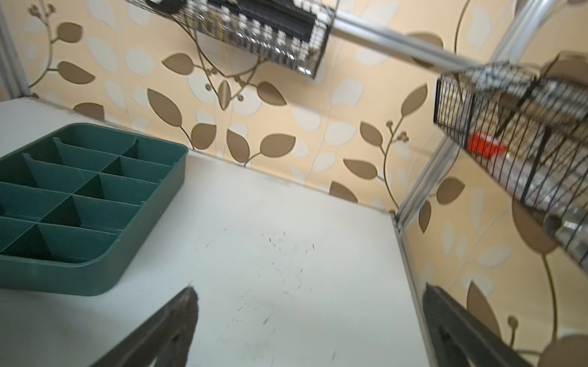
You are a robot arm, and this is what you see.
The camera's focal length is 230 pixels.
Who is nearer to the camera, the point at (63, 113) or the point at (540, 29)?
The point at (540, 29).
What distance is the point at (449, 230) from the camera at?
51.0 cm.
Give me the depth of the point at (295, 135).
63.7 cm.
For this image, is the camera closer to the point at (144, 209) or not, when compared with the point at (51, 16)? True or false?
True.
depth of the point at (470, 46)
44.8 cm.
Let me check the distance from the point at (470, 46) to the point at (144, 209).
69.7 cm.
